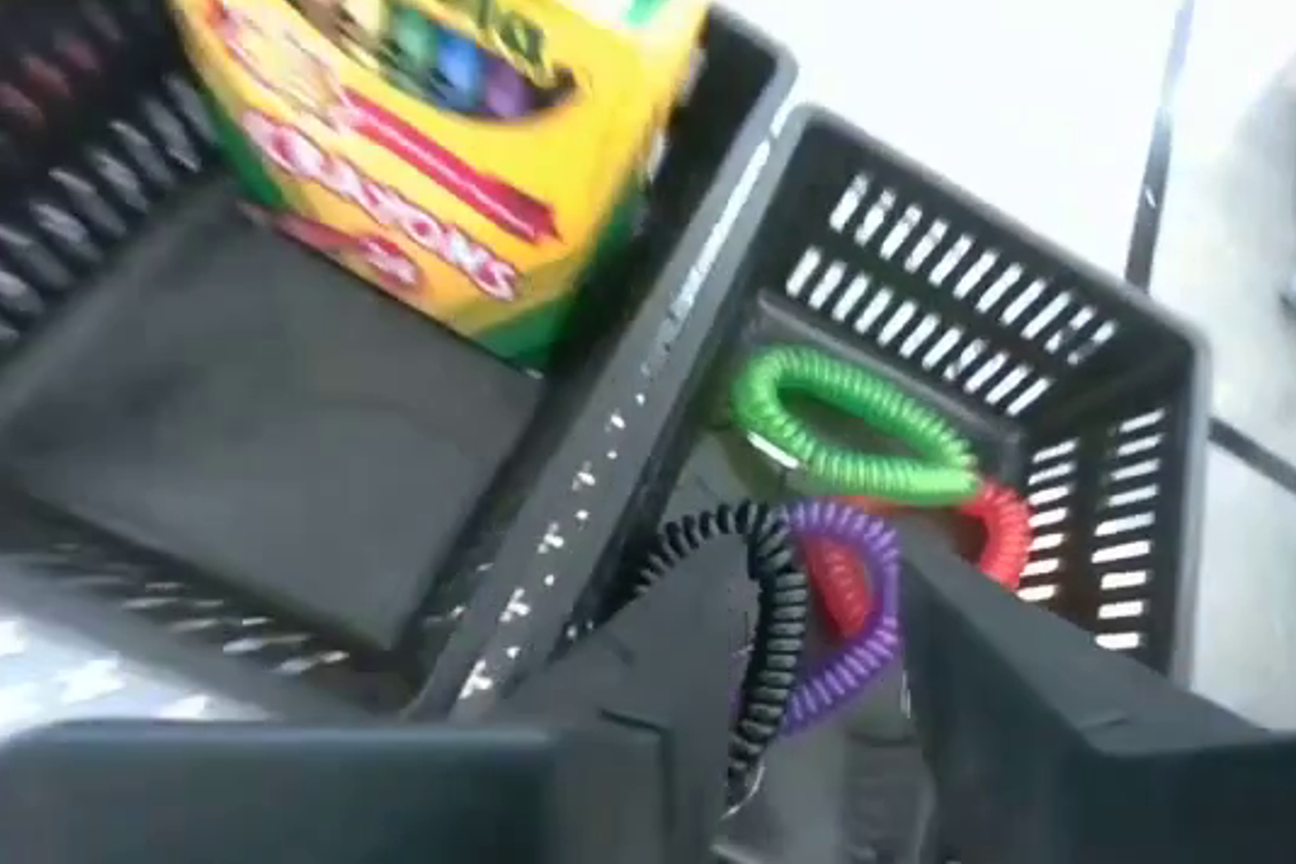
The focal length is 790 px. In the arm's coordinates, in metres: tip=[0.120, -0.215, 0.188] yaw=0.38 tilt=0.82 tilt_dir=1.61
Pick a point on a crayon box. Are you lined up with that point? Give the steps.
Crayon box: pixel (455, 124)
Where the gripper would land if lowered straight down: (698, 638)
Error right in the picture ≈ -0.061 m
Error up in the picture ≈ 0.064 m
Picture right, in the arm's axes = (cos(yaw), sin(yaw)) = (cos(0.38), sin(0.38)) = (0.929, 0.371)
Picture up, in the arm's axes = (-sin(yaw), cos(yaw)) = (-0.371, 0.929)
Move = error right × picture right + error up × picture up = -0.061 × (0.929, 0.371) + 0.064 × (-0.371, 0.929) = (-0.080, 0.037) m
Goal = tip + move = (0.120, -0.215) + (-0.080, 0.037) = (0.040, -0.178) m
Length of the move = √((-0.080)² + 0.037²) = 0.088 m
Lined up (within 0.02 m)? 0.088 ≥ 0.02, so no
